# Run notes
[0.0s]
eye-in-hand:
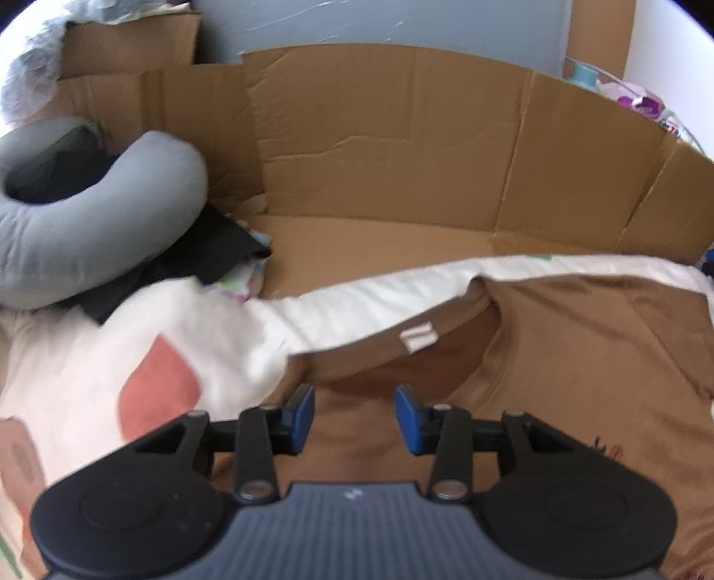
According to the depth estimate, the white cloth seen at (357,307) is 10.9 inches from the camera.
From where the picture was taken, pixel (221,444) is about 3.2 inches away.
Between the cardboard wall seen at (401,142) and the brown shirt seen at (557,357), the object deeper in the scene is the cardboard wall.
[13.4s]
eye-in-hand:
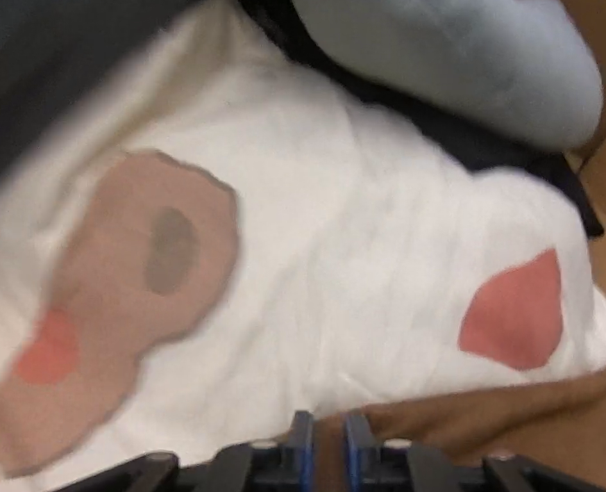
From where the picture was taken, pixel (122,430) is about 6.0 inches away.
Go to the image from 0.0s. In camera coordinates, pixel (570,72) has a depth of 11.3 inches.
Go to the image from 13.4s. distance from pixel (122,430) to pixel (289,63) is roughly 7.7 inches
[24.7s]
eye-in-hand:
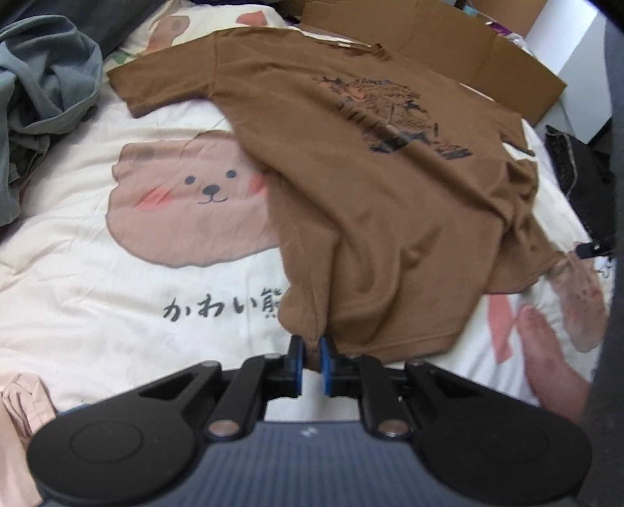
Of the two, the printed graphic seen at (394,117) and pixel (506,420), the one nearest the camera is pixel (506,420).
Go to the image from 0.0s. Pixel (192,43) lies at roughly 9.0 inches from the camera.
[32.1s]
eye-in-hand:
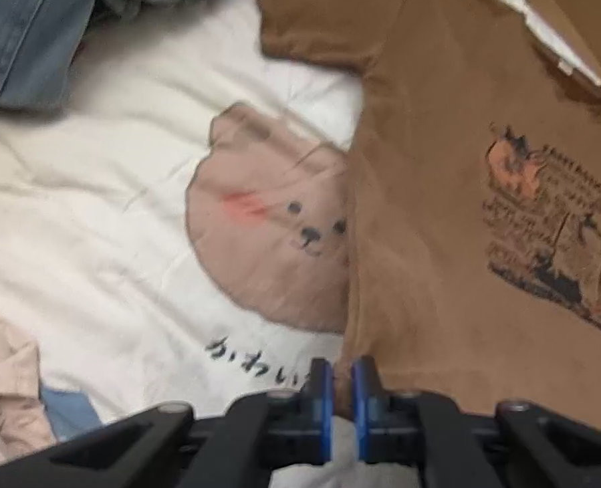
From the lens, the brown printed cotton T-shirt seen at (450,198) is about 17.1 inches away.
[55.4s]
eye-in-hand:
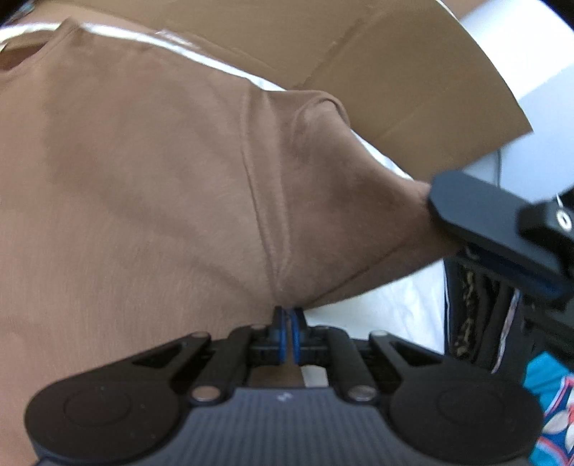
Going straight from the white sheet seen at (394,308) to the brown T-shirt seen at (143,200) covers 7.5 inches.
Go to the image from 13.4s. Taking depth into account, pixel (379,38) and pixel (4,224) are 7.3 inches apart.
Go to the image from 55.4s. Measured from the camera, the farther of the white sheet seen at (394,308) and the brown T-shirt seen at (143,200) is the white sheet.
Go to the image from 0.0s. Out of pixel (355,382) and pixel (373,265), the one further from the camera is pixel (373,265).
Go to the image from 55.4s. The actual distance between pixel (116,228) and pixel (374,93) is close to 11.6 inches.
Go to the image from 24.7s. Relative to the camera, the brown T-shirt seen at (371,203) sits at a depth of 10.0 inches.
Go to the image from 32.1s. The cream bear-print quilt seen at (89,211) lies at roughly 12.6 inches from the camera.
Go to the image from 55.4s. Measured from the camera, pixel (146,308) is 3.8 inches away.
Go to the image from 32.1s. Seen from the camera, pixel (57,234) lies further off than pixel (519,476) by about 9.3 inches.
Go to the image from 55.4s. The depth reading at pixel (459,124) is 9.5 inches.
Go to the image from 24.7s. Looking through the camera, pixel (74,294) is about 6.6 inches away.
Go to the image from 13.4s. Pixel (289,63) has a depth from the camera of 9.5 inches.
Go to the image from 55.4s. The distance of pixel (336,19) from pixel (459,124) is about 7.4 inches.
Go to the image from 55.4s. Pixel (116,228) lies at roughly 4.1 inches from the camera.
